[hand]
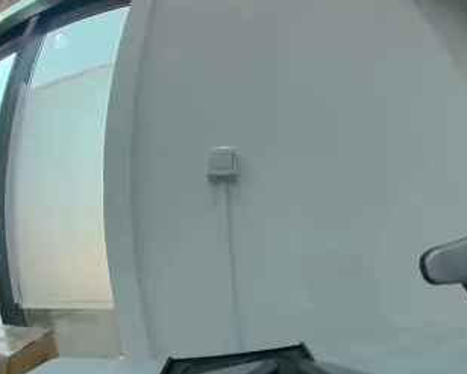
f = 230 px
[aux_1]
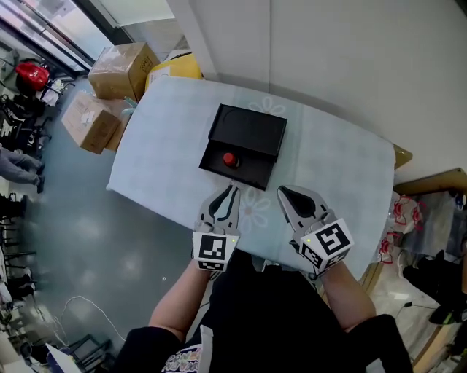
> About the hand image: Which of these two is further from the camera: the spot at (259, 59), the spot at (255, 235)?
the spot at (259, 59)
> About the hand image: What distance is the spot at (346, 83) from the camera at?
78.2 centimeters
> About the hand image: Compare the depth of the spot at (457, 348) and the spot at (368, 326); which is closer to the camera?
the spot at (457, 348)
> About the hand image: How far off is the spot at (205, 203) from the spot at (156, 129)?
29.4 centimeters
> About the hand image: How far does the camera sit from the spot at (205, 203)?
71.0 centimeters
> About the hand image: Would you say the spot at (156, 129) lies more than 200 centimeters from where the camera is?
no
